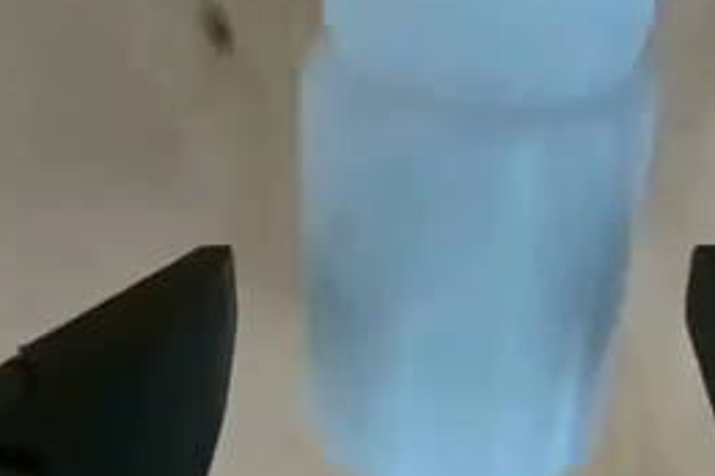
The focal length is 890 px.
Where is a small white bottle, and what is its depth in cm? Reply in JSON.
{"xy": [479, 210], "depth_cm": 9.8}
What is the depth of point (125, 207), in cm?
12.5
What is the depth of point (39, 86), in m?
0.116
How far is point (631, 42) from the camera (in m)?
0.098
